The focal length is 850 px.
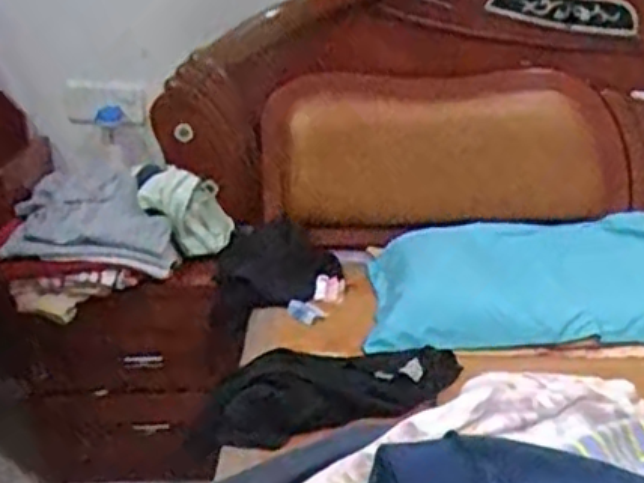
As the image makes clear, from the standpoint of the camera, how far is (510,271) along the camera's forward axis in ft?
5.316

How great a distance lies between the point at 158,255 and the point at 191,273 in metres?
0.081

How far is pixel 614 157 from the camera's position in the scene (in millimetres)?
1854

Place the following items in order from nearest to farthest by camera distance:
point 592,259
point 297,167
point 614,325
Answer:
1. point 614,325
2. point 592,259
3. point 297,167

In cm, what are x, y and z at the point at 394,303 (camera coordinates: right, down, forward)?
(13.5, 11.3, 155.5)

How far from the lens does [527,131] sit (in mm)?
1891

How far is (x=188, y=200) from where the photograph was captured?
1705 millimetres

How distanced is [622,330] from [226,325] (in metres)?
0.782

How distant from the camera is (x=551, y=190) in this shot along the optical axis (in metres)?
1.892

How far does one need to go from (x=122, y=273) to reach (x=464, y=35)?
876 mm

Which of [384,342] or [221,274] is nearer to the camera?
[384,342]

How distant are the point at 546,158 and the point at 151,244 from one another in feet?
2.903

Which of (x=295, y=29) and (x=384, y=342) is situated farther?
(x=295, y=29)

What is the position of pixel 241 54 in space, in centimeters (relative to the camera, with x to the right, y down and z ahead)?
(-16.8, -39.7, 185.0)

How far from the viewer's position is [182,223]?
167.1 centimetres

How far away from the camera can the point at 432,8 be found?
1.809 m

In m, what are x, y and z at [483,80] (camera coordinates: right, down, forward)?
(0.361, -0.359, 1.877)

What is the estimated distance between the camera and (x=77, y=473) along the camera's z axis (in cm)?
179.2

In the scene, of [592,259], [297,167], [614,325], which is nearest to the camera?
[614,325]

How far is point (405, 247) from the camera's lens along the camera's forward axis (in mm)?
1693

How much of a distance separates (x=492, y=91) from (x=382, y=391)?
83.7 centimetres

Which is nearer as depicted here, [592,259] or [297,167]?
[592,259]

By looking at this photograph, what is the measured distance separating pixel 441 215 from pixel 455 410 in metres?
1.182
